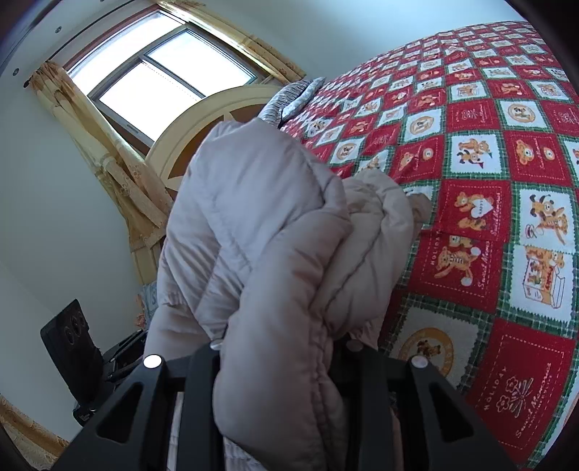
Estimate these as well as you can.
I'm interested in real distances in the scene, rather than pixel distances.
What's the straight distance from the spot at pixel (134, 257) over to the spot at pixel (140, 187)?
40.9 centimeters
Is the spot at pixel (292, 134) farther from the camera than the spot at pixel (452, 342), or is it the other way around?
the spot at pixel (292, 134)
Work out how far the spot at pixel (284, 418) is from the camera's viewpoint.
4.9 centimeters
Tell me the distance between the camera and the spot at pixel (431, 264).
18.0 centimeters
I'd like the distance from the camera to the spot at pixel (140, 187).
102.4 centimeters
